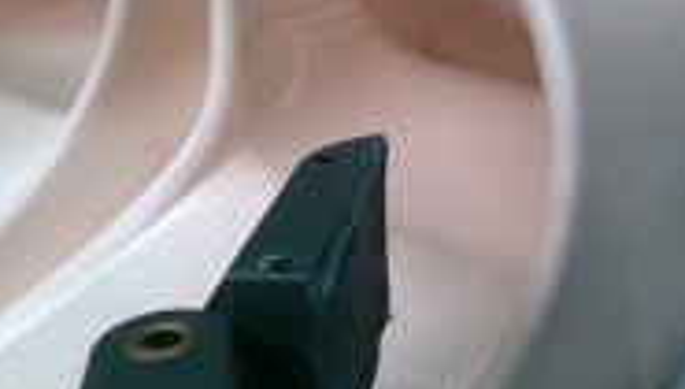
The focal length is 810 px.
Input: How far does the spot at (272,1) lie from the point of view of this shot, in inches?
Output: Approximately 6.2 inches.
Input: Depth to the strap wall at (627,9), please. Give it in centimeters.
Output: About 11.1 centimeters.
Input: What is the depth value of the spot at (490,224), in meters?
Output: Close to 0.143 meters.
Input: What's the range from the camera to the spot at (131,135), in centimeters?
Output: That's 17.5 centimeters.
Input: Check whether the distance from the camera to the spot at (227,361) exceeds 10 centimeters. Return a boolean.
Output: False
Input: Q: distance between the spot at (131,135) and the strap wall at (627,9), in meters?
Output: Roughly 0.106 meters in a straight line.
